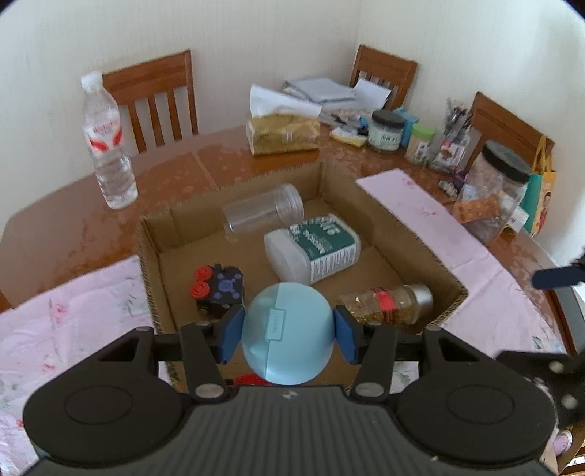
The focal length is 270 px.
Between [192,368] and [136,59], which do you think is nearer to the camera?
[192,368]

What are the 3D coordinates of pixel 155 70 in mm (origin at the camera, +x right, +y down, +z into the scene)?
(-518, -674, 794)

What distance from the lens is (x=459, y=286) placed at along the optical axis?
0.213 metres

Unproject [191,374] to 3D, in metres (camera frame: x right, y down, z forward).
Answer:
(-0.027, 0.036, 0.066)

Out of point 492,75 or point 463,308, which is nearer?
point 463,308

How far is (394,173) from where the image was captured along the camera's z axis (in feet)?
1.529

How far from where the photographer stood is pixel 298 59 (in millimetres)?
1128

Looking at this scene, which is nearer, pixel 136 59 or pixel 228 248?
pixel 228 248

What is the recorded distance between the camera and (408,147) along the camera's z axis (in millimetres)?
500

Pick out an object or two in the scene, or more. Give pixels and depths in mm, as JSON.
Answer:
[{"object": "box", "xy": [369, 204], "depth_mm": 300}]

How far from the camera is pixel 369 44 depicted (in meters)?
1.112

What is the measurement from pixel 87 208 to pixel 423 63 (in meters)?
1.346

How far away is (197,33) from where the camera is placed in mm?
806

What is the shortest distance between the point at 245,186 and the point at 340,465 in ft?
0.981

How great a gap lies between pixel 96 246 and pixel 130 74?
839mm

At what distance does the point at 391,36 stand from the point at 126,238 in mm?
1420

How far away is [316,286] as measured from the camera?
27.7 cm

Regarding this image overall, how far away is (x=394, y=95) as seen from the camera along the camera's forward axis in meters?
1.098
